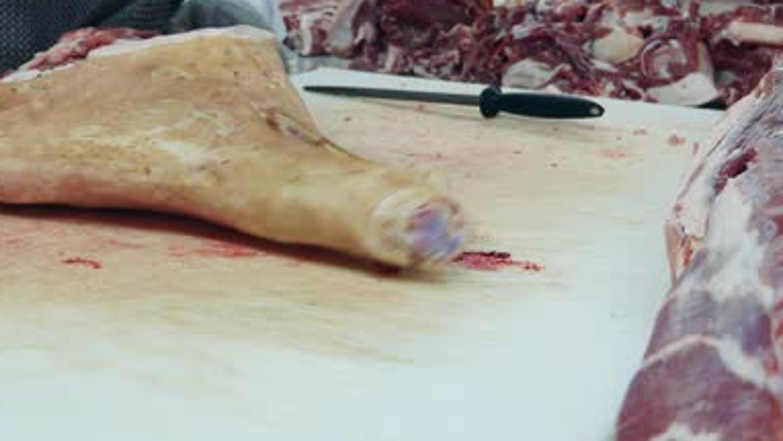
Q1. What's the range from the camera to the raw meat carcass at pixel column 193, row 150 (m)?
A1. 1.158 m from the camera.

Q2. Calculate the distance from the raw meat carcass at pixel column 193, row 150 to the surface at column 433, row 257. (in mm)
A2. 230 mm

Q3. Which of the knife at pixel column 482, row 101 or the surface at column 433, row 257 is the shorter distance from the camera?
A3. The surface at column 433, row 257, by the look of it.

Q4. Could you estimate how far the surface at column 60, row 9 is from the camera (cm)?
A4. Somewhere near 149.2 cm.

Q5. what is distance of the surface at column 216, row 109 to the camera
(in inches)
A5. 47.0 in from the camera.

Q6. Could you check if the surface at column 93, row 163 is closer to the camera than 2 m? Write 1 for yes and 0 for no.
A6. 1

